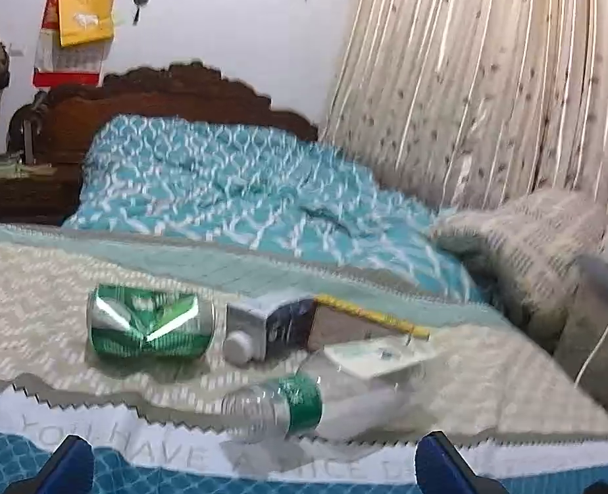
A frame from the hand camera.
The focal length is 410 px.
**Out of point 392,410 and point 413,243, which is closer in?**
Point 392,410 is nearer.

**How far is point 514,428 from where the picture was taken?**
It's roughly 13.9in from the lens.

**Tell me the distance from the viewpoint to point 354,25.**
About 94.1in from the camera.

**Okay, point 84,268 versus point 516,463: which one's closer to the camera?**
Point 516,463 is closer to the camera.

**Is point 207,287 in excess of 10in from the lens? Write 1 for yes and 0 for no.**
1

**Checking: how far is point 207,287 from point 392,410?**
Roughly 12.3in in a straight line.

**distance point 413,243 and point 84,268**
~30.7in

